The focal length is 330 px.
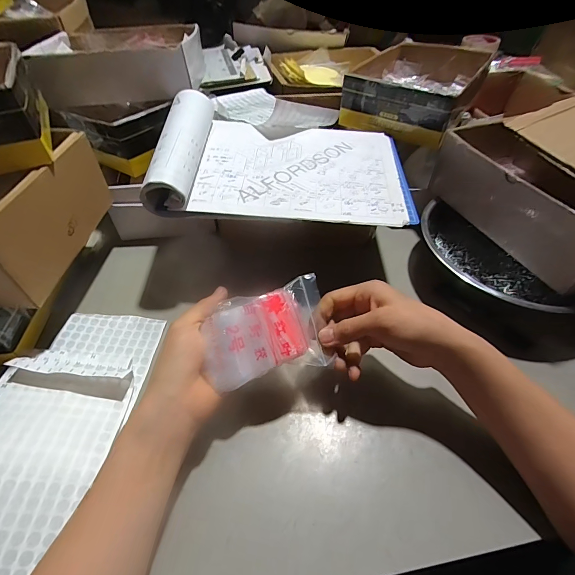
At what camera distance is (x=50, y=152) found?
35.2 centimetres

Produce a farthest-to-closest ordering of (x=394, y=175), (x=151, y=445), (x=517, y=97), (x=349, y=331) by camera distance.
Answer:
(x=517, y=97) → (x=394, y=175) → (x=349, y=331) → (x=151, y=445)

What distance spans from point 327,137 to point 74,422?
489 mm

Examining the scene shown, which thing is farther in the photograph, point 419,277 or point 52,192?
point 419,277

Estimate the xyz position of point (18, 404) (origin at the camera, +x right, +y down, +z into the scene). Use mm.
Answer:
(-275, 120, 339)

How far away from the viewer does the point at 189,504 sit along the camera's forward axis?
303mm

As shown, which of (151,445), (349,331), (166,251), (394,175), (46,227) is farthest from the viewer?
(166,251)

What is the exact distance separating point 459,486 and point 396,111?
19.49 inches

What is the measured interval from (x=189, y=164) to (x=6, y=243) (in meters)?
0.197

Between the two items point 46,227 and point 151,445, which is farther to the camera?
point 46,227

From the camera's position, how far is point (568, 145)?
42.9 cm

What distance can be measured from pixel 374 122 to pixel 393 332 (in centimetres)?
39.0

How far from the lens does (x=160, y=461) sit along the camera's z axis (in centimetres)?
26.4

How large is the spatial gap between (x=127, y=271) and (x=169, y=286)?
65mm

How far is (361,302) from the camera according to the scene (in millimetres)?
330

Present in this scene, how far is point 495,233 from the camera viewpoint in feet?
1.481

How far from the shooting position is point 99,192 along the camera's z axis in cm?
43.5

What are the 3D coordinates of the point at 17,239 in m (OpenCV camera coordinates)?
(-0.261, -0.046, 0.320)

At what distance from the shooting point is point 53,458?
0.303 m

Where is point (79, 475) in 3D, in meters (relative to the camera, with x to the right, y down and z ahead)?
(-0.189, 0.170, 0.300)

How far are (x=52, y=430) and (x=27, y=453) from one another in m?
0.024

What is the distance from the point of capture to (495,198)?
42.9cm

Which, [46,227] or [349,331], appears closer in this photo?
[349,331]
